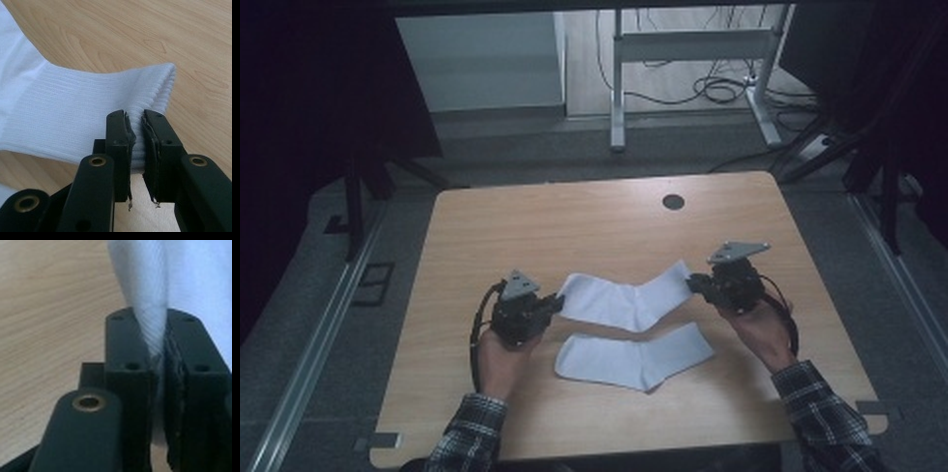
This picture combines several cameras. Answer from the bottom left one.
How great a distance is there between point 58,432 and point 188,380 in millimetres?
28

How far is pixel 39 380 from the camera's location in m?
0.181

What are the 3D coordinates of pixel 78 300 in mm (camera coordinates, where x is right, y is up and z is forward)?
(-19, 29, 212)

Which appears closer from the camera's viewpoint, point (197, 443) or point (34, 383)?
point (197, 443)

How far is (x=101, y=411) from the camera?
0.240 feet

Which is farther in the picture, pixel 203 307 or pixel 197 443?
pixel 203 307

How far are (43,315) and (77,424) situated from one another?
0.141 meters

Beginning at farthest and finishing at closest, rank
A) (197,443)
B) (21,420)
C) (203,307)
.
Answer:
(21,420) → (203,307) → (197,443)

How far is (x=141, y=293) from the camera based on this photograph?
0.102 meters

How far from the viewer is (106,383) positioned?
0.081 m

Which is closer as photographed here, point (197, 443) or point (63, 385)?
point (197, 443)

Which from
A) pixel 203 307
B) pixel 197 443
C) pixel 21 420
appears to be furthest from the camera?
pixel 21 420

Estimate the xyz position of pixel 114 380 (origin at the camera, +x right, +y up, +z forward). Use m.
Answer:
(0.000, -0.005, 0.081)

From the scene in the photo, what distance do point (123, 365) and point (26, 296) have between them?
5.49 inches

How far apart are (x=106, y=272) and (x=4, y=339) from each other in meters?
0.070

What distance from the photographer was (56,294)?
0.212m

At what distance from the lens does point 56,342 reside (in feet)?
0.637

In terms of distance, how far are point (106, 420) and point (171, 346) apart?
3.1 cm

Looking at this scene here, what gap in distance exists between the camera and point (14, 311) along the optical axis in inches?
7.97

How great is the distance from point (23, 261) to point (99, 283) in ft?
0.146

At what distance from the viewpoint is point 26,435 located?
16.5cm

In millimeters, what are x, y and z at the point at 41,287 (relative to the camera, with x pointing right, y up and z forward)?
(-39, 36, 214)

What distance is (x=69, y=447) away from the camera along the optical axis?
6.4cm
